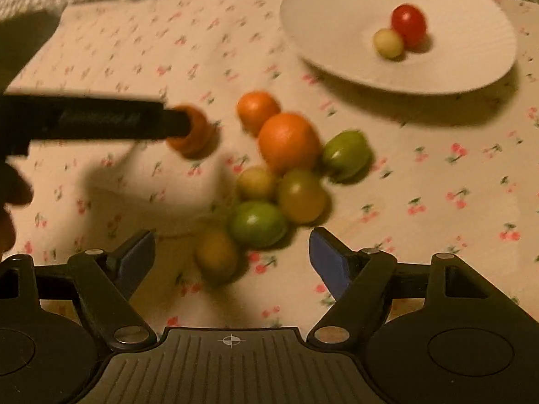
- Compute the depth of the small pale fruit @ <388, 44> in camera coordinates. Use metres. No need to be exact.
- approximately 0.25 metres
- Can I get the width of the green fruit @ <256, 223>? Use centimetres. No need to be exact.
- approximately 3 centimetres
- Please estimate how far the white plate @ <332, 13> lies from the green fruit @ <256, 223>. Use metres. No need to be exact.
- approximately 0.22 metres
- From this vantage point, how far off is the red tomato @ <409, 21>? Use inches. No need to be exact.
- approximately 10 inches
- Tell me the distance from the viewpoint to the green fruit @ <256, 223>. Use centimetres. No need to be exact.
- approximately 19 centimetres
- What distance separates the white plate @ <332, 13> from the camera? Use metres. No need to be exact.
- approximately 0.29 metres
